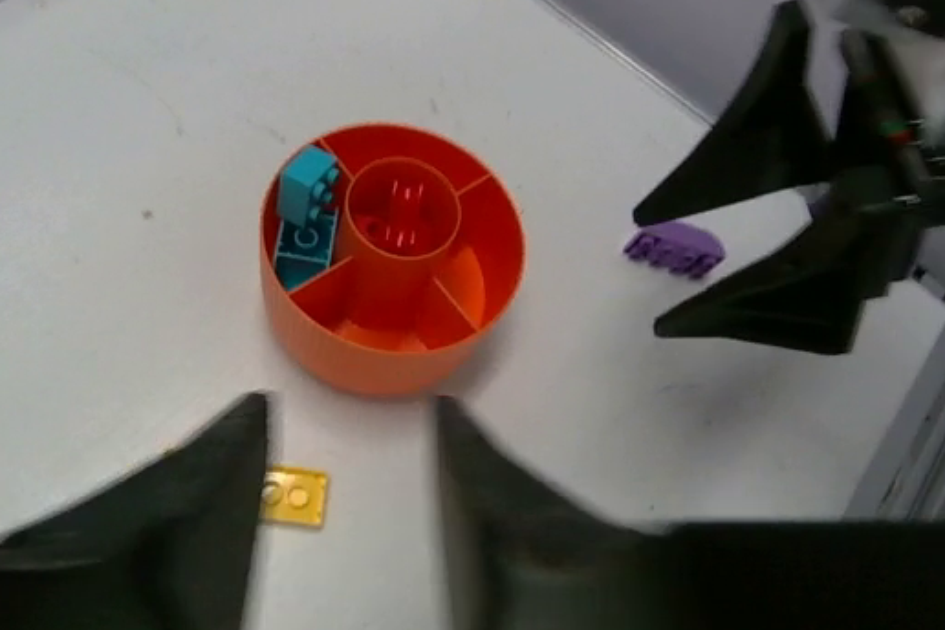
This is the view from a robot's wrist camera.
At its longest, the small teal-blue studded plastic brick at (310, 174) measures roughly 2 inches.
The distance from the camera to the small teal-blue studded plastic brick at (310, 174) is 16 inches.
Comparing the yellow plate with the purple lego at (680, 248), the nearer to the camera is the yellow plate.
